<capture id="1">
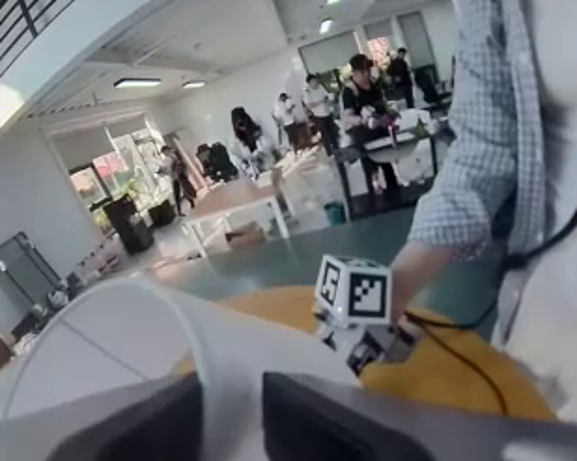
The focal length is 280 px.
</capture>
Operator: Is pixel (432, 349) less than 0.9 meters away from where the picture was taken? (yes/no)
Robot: yes
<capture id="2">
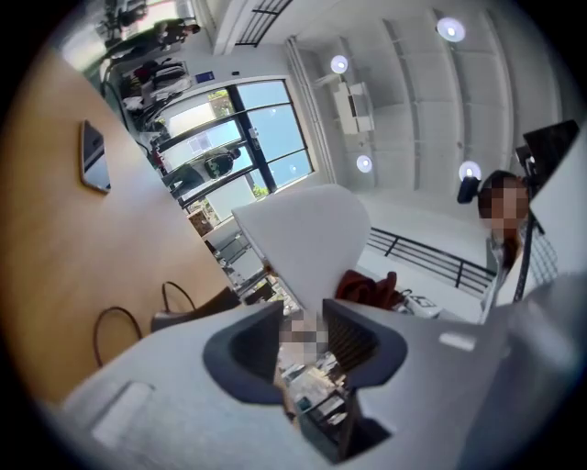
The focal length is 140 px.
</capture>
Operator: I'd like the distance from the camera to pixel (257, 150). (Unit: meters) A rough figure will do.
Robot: 3.4
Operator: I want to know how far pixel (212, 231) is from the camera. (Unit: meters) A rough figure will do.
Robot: 3.1
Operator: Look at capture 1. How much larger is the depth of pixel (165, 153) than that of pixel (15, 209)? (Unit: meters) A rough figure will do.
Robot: 1.9
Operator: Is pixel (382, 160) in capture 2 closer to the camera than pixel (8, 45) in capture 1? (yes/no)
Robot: no
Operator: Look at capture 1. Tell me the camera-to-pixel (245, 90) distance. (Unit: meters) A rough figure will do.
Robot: 5.8
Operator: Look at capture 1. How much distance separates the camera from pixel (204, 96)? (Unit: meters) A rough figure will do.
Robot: 5.8
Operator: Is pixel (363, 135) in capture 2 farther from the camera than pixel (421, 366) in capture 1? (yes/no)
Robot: yes
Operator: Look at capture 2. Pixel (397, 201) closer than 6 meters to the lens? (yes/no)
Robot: yes
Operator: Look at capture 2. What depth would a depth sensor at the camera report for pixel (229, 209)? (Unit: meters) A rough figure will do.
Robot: 3.6
